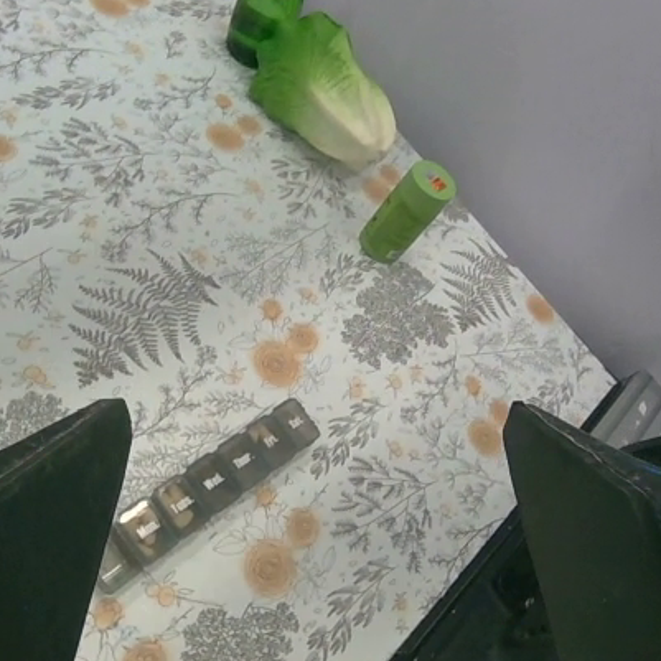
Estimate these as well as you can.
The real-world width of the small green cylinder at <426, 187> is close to 0.047 m.
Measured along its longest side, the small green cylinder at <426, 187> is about 0.116 m.
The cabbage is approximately 0.095 m in width.
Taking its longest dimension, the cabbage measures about 0.173 m.
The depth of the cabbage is 0.663 m.
